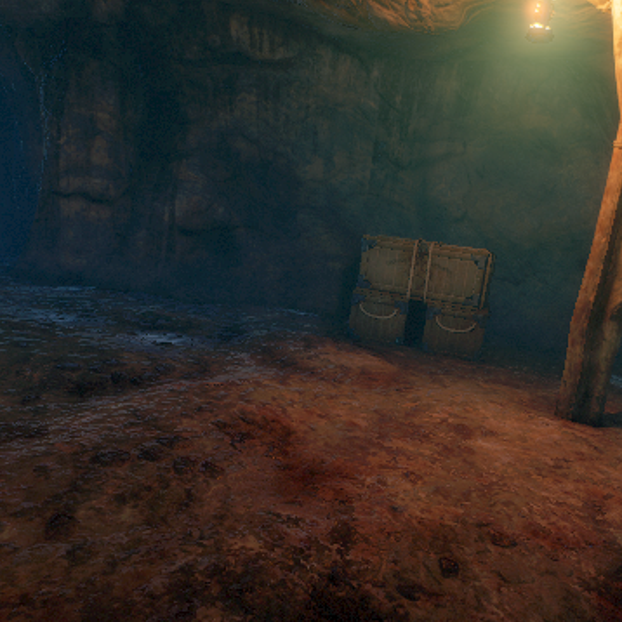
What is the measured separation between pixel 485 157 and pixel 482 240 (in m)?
1.77

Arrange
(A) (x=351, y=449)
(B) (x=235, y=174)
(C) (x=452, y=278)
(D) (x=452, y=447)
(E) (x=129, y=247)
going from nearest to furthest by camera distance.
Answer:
(A) (x=351, y=449), (D) (x=452, y=447), (C) (x=452, y=278), (E) (x=129, y=247), (B) (x=235, y=174)

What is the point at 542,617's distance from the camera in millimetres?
2320

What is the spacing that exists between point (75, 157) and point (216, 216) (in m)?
2.56

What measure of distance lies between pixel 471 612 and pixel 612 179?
4705 mm

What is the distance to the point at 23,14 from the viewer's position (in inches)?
432

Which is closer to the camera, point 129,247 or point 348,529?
point 348,529

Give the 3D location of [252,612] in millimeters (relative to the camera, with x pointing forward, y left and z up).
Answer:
(2277, 240, -1275)

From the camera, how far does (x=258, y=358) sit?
7.33 metres

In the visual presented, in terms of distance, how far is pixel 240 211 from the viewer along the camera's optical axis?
12.5 metres

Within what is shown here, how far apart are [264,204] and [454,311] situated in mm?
6027

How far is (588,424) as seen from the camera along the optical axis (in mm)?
5640

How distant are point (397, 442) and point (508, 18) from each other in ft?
23.6

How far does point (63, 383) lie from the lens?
5167 mm

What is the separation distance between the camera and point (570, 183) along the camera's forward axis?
427 inches

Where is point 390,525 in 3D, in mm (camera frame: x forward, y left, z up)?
(3023, -454, -1230)

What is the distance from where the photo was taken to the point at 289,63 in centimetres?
1119

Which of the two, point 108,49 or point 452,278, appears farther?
point 108,49

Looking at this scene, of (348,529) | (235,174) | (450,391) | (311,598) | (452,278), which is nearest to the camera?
(311,598)

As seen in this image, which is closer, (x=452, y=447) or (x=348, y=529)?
(x=348, y=529)

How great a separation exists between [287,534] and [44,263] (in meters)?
10.1

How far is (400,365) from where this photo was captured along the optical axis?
7.44 metres

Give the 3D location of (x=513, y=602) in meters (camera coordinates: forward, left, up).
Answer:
(2.42, -0.97, -1.41)
